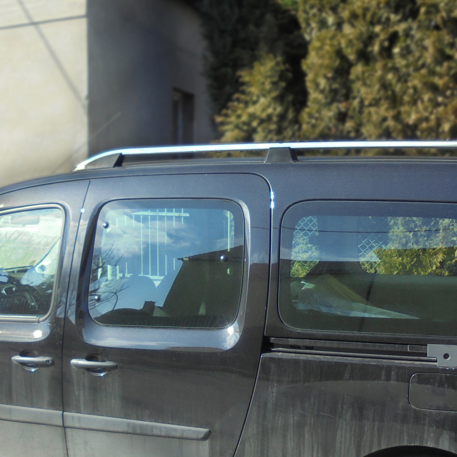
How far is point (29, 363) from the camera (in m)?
3.138
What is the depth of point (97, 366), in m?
3.007
